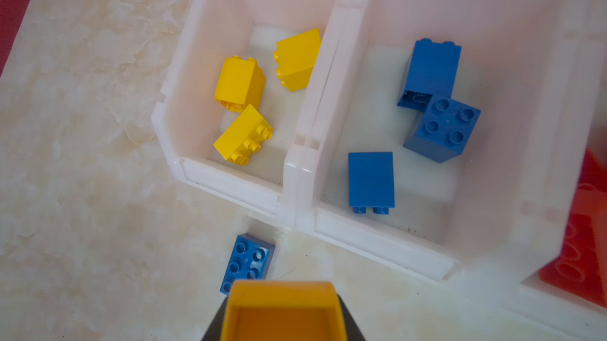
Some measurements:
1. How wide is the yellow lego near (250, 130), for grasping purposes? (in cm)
The real-world width of the yellow lego near (250, 130) is close to 3.3 centimeters.
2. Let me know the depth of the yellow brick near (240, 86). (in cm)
The range from the camera to the yellow brick near (240, 86) is 22.9 centimeters.
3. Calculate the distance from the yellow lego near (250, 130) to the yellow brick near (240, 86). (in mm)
Measured point to point, the yellow lego near (250, 130) and the yellow brick near (240, 86) are 41 millimeters apart.
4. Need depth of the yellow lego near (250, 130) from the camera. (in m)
From where the picture was taken, the yellow lego near (250, 130) is about 0.219 meters away.
